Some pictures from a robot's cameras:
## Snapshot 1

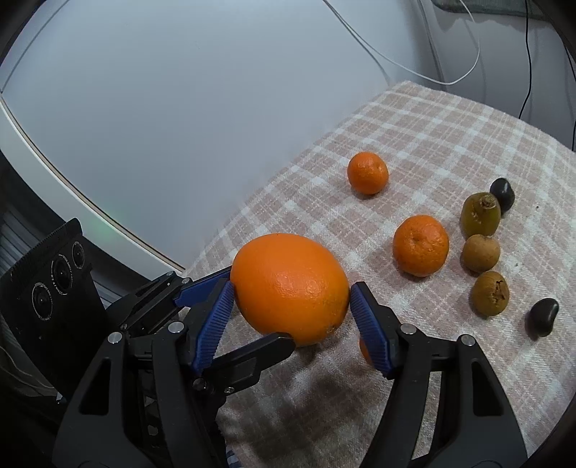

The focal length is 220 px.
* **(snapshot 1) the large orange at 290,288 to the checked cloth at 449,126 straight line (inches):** 9.5
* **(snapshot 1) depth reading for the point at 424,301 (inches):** 4.6
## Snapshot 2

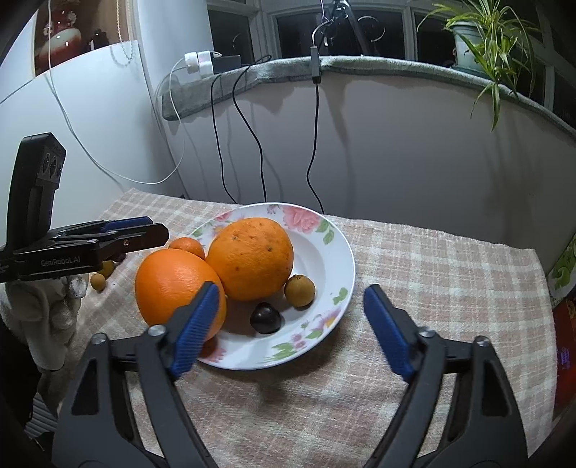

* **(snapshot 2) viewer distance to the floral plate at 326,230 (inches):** 8.3
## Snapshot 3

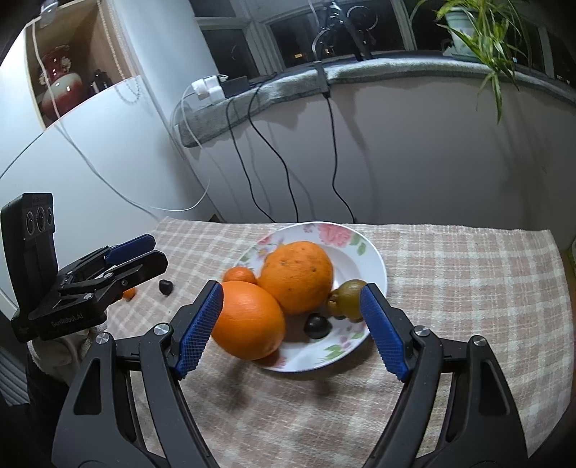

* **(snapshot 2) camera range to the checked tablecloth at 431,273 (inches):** 7.3
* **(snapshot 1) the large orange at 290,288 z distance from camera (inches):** 3.9
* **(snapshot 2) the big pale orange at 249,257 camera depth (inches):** 6.2
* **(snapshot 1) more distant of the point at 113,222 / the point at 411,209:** point at 113,222
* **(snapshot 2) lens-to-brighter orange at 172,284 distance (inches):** 4.6
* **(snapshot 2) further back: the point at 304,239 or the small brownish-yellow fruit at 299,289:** point at 304,239
